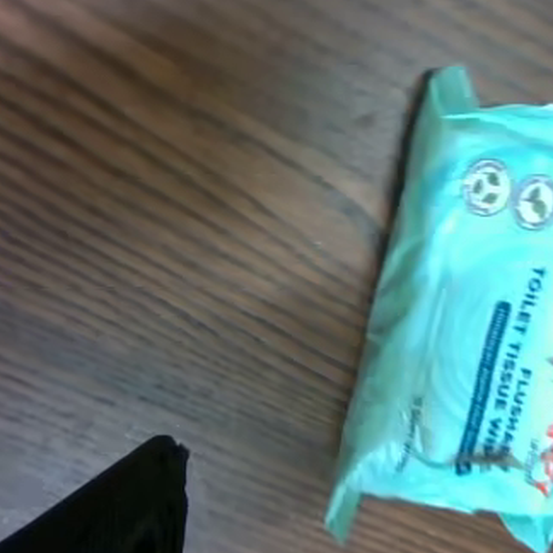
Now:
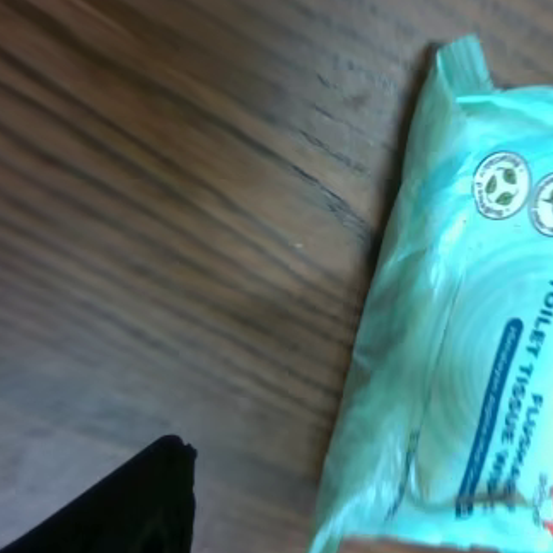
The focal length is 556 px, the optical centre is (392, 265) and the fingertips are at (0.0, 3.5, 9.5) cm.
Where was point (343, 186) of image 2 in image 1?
[356, 192]
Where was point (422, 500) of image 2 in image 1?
[426, 457]
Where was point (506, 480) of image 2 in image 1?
[500, 444]
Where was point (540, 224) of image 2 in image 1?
[521, 220]
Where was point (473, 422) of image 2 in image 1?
[469, 390]
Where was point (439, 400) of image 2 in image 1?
[438, 370]
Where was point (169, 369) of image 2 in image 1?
[212, 348]
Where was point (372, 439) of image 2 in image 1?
[382, 403]
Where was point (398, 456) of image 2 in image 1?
[404, 418]
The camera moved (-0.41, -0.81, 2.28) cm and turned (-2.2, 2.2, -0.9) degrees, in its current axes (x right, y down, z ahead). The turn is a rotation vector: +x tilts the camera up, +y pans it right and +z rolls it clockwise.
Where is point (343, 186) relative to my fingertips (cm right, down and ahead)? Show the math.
Match in image 1: (356, 192)
Lens distortion: small
Without the rotation = (356, 192) rotated by (2.2, -2.2, 0.9) degrees = (336, 169)
Parallax in y = 169 - 186 = -17 px
Pixels from centre = 169 - 265 = -96 px
Depth = (focal length * move down - pixels from centre * move ahead) / parallax = (556 * (-0.81) - (-96) * 2.28) / (-17) = (-450.36 - (-218.88)) / (-17) = -231.48 / (-17) = 13.6 cm
Right of the camera = (x - centre x) * depth / focal length = (343 - 392) * 13.6 / 556 = -1.2 cm
Down from the camera = (y - centre y) * depth / focal length = (186 - 265) * 13.6 / 556 = -1.9 cm
From the fingertips = (right, down, depth) - fingertips = (-1.2, -1.9, 13.6) - (0.0, 3.5, 9.5) = (-1.2, -5.4, 4.1) cm
Between the fingers? no
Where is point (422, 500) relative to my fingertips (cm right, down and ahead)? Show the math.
Match in image 1: (426, 457)
Lens distortion: small
Without the rotation = (426, 457) rotated by (2.2, -2.2, 0.9) degrees = (402, 433)
Parallax in y = 433 - 500 = -67 px
Pixels from centre = 433 - 265 = 168 px
Depth = (focal length * move down - pixels from centre * move ahead) / parallax = (556 * (-0.81) - 168 * 2.28) / (-67) = (-450.36 - 383.04) / (-67) = -833.4 / (-67) = 12.4 cm
Right of the camera = (x - centre x) * depth / focal length = (422 - 392) * 12.4 / 556 = 0.7 cm
Down from the camera = (y - centre y) * depth / focal length = (500 - 265) * 12.4 / 556 = 5.2 cm
From the fingertips = (right, down, depth) - fingertips = (0.7, 5.2, 12.4) - (0.0, 3.5, 9.5) = (0.7, 1.7, 2.9) cm
Between the fingers? no
